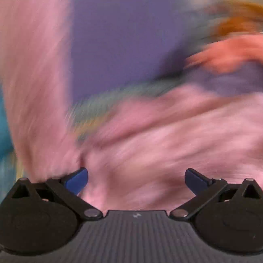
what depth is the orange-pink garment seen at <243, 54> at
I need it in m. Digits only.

0.238

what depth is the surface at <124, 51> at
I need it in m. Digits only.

0.344

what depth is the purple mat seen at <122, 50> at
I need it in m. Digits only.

0.342

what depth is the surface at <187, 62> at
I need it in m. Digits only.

0.366

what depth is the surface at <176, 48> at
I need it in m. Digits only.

0.348

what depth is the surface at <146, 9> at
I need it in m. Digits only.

0.294

